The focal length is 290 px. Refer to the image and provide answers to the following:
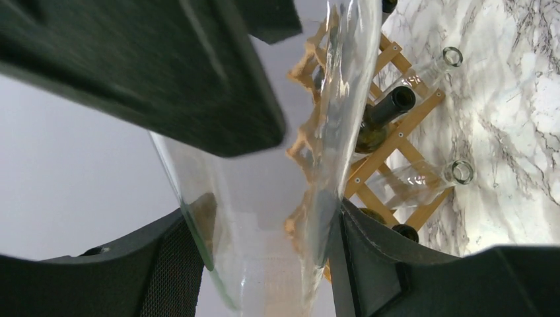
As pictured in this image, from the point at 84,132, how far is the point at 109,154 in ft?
0.24

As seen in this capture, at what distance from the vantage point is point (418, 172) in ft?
1.46

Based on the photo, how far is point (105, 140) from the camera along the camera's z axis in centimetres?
61.5

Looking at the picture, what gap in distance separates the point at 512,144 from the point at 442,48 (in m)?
0.22

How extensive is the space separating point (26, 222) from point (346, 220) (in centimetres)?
70.4

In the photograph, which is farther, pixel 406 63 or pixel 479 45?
pixel 406 63

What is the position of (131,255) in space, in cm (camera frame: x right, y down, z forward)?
(-3.7, 2.3, 7.0)

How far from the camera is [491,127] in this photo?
37.5cm

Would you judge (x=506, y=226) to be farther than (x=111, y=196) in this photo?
No

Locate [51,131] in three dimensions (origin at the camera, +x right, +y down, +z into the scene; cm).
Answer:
(-48.9, -6.5, 59.9)

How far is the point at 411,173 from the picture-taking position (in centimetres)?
45.5

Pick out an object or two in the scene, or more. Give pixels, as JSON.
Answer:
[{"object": "glass", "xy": [264, 218]}]

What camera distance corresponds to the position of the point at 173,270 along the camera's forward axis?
85 millimetres

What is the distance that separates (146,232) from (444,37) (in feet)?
1.81

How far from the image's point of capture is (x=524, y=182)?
325mm

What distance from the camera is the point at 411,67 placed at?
46.8 centimetres

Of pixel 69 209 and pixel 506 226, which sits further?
pixel 69 209

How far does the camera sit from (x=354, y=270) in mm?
87
